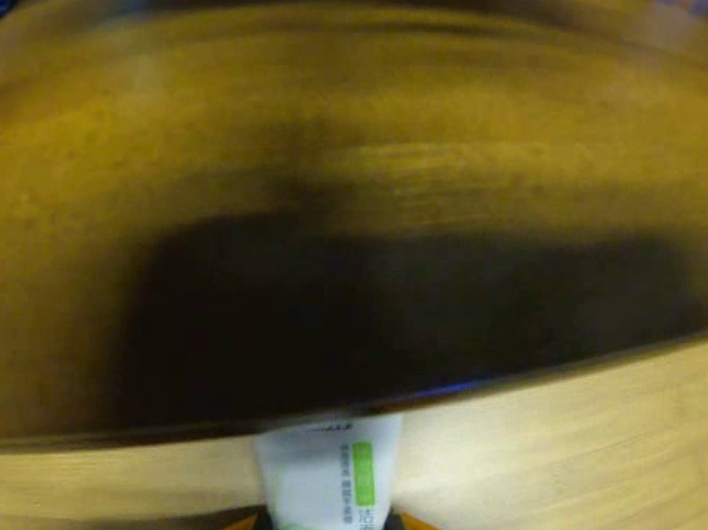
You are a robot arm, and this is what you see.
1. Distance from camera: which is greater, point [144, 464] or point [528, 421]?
point [528, 421]
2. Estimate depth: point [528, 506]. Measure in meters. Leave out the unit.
0.140
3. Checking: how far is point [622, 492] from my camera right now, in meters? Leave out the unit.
0.143
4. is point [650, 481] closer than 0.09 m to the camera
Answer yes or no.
No.
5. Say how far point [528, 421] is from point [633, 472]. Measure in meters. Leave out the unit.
0.060
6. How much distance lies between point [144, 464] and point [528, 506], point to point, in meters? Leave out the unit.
0.140
